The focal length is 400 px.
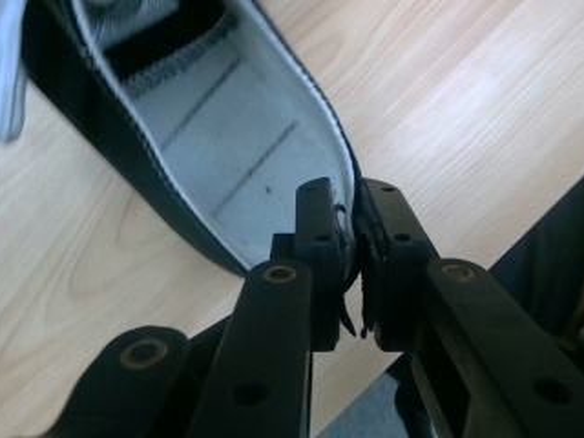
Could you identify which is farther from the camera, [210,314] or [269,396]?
[210,314]

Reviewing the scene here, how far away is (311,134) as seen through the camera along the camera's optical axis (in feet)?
0.528

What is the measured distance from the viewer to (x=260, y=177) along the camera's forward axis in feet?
0.537

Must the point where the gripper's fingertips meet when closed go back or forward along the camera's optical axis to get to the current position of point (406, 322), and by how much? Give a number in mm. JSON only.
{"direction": "back", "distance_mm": 29}

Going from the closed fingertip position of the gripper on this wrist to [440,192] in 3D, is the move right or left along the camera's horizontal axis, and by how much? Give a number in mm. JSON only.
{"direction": "right", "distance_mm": 51}

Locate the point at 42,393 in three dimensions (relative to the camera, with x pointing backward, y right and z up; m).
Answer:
(-0.180, -0.109, -0.076)

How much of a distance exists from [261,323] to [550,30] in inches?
7.47

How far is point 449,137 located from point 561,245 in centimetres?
13.8

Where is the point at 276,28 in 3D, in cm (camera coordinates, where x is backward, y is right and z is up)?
(-16.0, -0.6, 7.7)

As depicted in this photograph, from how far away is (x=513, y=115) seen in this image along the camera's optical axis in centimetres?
17.5

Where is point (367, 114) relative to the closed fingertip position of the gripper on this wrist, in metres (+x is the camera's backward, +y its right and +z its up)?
(-0.059, 0.016, 0.047)

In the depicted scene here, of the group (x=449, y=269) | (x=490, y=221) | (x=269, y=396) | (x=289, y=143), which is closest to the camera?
(x=269, y=396)

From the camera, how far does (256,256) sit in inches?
6.58

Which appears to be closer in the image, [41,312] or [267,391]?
[267,391]

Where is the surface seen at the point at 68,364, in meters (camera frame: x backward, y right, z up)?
(-0.178, -0.097, -0.063)

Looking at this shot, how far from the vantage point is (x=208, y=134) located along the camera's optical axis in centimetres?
15.9

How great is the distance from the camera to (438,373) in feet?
0.229

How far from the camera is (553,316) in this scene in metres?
0.259

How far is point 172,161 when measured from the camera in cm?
16.2

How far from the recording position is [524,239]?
246 mm

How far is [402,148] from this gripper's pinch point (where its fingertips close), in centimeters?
7.8

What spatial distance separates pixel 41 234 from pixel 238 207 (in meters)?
0.081

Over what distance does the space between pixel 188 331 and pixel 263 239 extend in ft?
0.180

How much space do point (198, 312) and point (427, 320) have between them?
126mm

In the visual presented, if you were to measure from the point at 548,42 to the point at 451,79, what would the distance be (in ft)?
0.159

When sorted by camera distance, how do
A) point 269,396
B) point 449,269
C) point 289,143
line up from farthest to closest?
1. point 289,143
2. point 449,269
3. point 269,396
